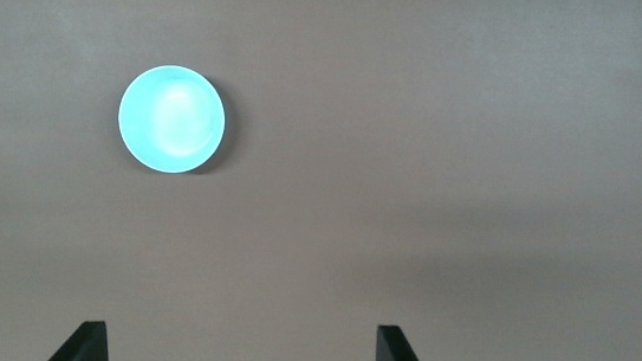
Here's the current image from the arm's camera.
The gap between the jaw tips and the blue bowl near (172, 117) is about 42 centimeters.
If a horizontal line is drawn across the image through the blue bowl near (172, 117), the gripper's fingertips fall below it.
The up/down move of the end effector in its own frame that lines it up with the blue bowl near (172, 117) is 7 centimeters up.
